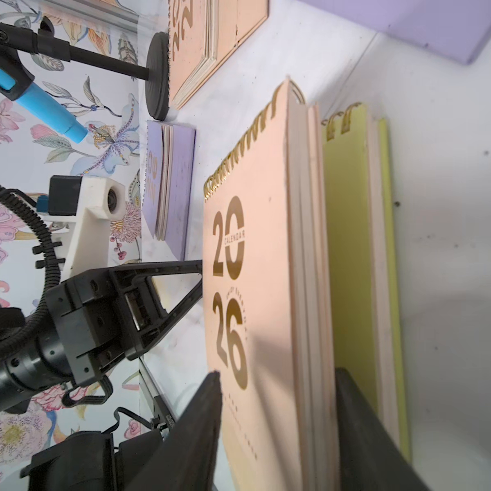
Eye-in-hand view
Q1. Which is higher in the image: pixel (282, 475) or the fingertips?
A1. the fingertips

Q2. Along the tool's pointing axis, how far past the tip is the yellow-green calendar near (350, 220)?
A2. 3.5 cm

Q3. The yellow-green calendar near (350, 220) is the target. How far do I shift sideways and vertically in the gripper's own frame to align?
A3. 2.9 cm right, 4.5 cm up

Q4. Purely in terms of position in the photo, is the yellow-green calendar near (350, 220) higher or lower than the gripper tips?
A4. higher

